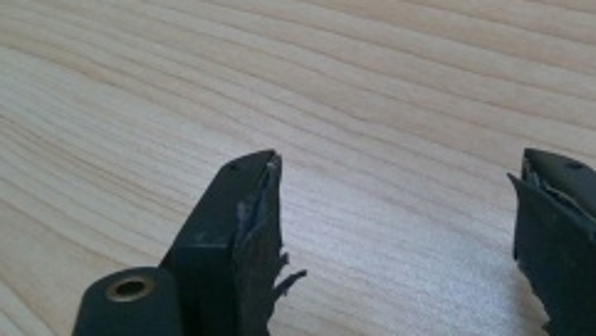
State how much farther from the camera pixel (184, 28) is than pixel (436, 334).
Roughly 7.9 centimeters

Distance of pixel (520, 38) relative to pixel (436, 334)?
Roughly 8.7 centimeters

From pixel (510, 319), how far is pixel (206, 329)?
Roughly 7.0 centimeters

